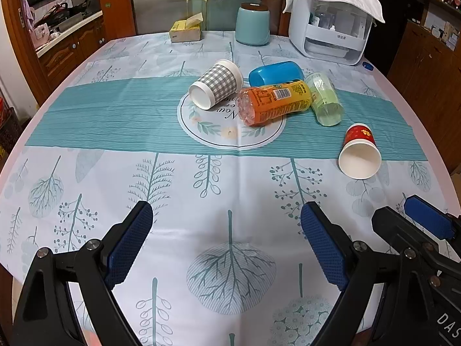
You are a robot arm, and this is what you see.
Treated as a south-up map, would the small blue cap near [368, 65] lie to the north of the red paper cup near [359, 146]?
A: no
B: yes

A

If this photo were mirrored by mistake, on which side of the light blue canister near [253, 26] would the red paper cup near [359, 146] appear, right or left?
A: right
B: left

B

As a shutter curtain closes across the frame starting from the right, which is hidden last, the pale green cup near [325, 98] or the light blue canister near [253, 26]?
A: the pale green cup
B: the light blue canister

B

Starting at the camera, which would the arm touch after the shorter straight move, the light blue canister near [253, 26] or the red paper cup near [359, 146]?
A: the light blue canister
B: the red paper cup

B

